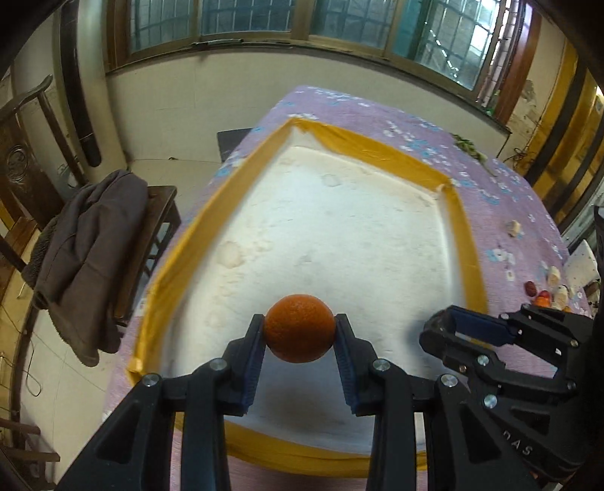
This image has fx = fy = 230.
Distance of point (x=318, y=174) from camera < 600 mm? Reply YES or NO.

YES.

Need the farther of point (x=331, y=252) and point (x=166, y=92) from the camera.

Point (x=166, y=92).

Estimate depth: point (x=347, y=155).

277 mm.

